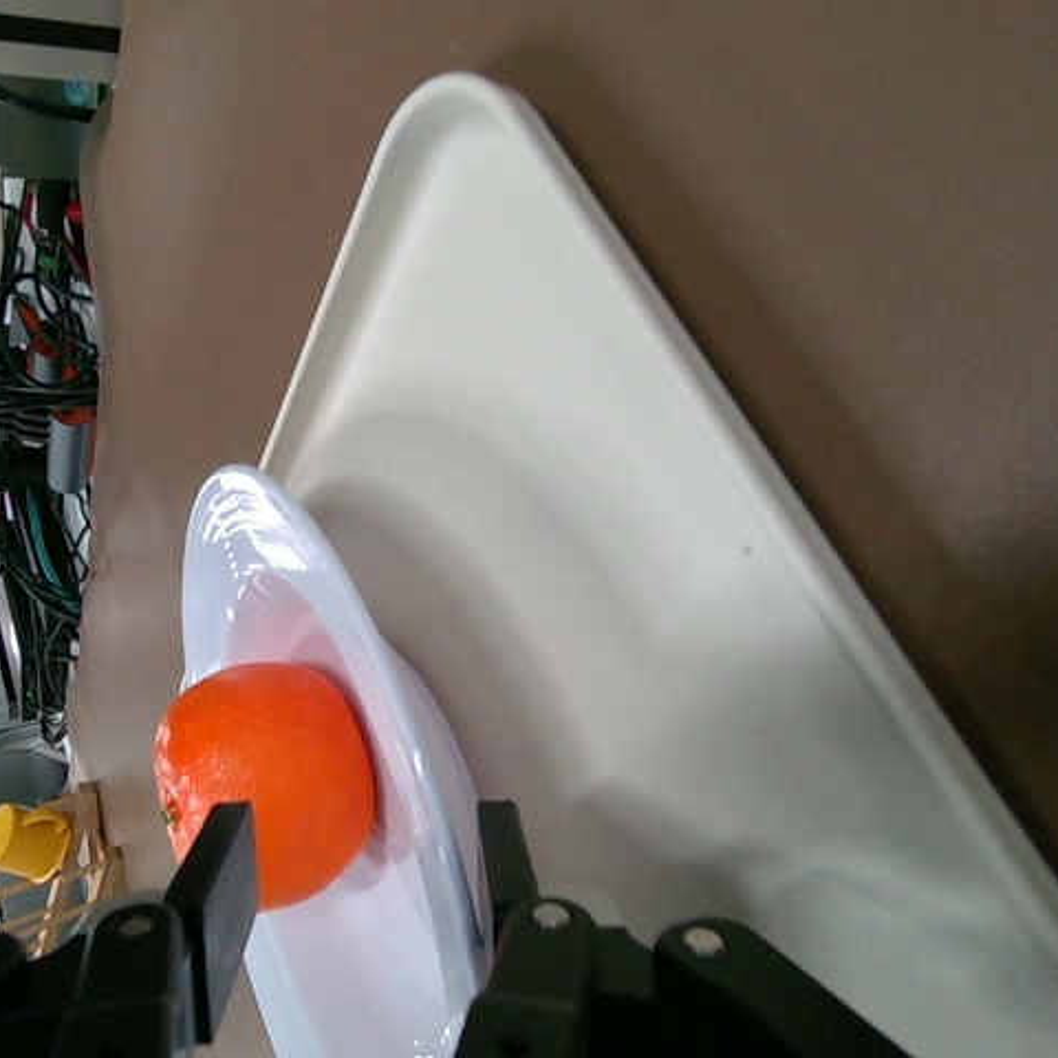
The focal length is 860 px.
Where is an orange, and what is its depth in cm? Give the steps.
Position in the image: (265, 732)
Opposite edges: (234, 666), (297, 900)
Size in the image = √((297 - 234)² + (900 - 666)²) = 242 px
True size ≈ 6.3 cm
Distance = focal length × true size / size in the image = 860 × 6.3 / 242 = 22.4 cm
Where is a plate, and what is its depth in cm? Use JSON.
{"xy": [366, 968], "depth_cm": 26.4}
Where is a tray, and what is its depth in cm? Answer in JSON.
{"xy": [657, 662], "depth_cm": 15.7}
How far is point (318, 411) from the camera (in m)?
0.257
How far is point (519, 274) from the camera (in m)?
0.169
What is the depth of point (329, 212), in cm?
24.6
